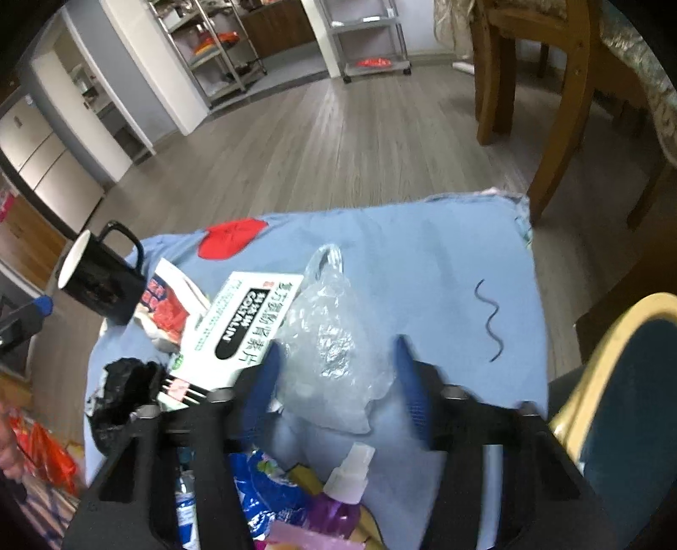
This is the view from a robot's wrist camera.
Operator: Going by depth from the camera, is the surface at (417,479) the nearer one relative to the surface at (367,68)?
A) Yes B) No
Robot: A)
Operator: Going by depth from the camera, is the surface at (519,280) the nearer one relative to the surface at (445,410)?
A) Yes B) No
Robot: B)
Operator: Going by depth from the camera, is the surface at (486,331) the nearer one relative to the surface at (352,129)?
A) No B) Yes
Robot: B)
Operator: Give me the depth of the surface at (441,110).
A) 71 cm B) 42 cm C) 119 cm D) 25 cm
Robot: A)
